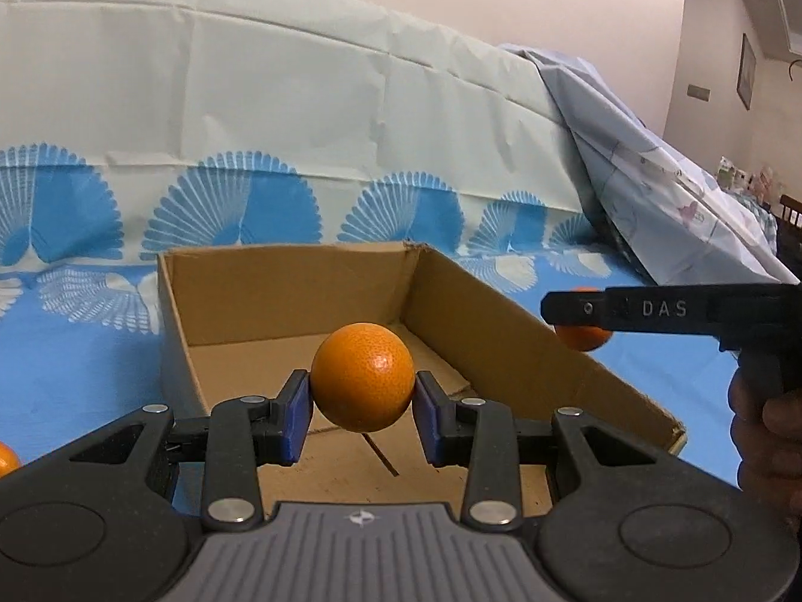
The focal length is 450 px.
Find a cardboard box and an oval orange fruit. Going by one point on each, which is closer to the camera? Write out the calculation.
Cardboard box: at (245, 315), depth: about 42.1 cm
Oval orange fruit: at (362, 369), depth: about 13.5 cm
Compare the depths: 13.5 < 42.1
Answer: oval orange fruit
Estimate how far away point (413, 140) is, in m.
0.741
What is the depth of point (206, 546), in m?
0.051
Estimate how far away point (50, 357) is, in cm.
36.6
